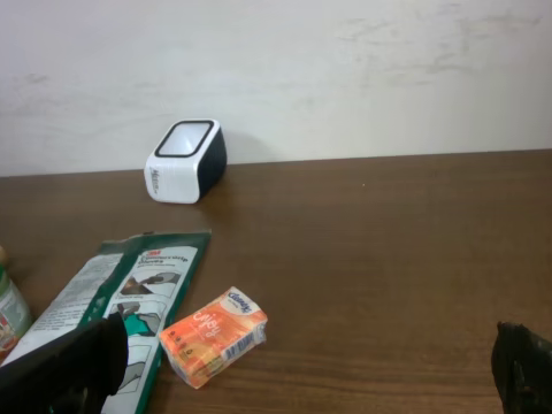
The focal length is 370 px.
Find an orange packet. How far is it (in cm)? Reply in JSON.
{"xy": [209, 338], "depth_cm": 28.3}
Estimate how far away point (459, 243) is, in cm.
39.6
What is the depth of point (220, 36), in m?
0.553
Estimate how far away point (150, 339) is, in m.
0.302
